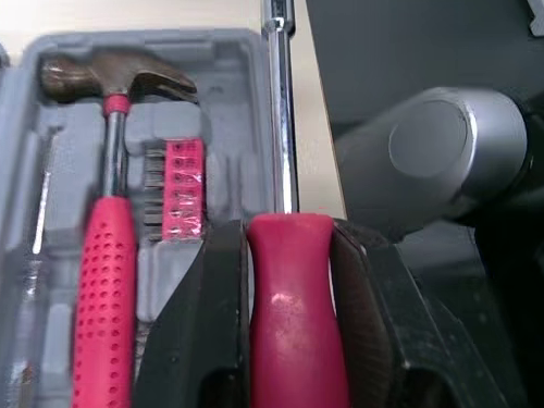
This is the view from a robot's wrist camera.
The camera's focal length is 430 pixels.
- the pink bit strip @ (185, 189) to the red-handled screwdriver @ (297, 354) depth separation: 10 centimetres
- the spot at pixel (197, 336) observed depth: 6 centimetres
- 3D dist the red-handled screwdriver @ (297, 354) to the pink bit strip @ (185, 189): 11 centimetres
